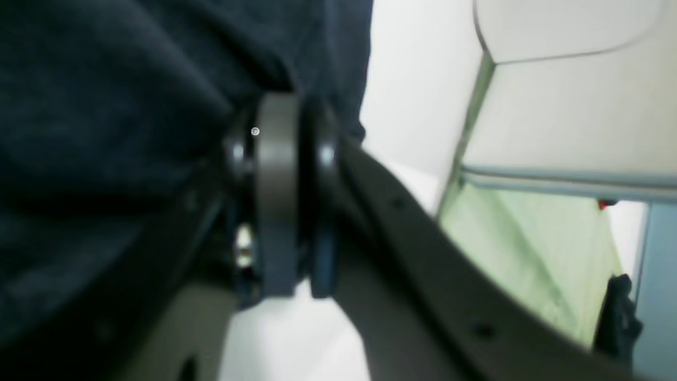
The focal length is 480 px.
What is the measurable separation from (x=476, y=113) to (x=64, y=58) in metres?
0.30

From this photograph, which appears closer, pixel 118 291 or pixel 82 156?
pixel 118 291

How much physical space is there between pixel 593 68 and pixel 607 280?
2.038 feet

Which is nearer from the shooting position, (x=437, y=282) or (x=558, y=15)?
(x=437, y=282)

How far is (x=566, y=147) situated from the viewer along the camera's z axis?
0.32 m

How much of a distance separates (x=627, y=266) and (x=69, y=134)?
42.06 inches

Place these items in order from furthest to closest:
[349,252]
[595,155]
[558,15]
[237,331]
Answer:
[558,15]
[595,155]
[237,331]
[349,252]

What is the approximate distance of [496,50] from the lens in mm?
391

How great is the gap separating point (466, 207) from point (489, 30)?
0.465ft

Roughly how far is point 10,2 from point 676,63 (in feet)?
1.18

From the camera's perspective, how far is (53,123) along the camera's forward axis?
135 millimetres

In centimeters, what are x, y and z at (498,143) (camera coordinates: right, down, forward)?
(11.3, -3.4, 35.0)

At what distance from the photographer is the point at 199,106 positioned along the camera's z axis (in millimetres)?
156

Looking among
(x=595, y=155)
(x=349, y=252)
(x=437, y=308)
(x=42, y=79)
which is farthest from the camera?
(x=595, y=155)

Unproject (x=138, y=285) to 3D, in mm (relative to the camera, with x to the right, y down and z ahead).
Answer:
(-28, 13, 65)

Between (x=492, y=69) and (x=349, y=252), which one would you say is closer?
(x=349, y=252)

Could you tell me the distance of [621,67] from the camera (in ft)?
1.09

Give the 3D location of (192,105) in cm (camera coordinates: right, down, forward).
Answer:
(-4.9, -2.9, 15.5)

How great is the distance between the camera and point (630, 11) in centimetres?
35.6

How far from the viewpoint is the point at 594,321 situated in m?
0.79

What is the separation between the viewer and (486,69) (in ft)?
1.26

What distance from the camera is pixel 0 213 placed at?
5.01 inches

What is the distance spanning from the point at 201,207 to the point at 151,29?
0.09 meters
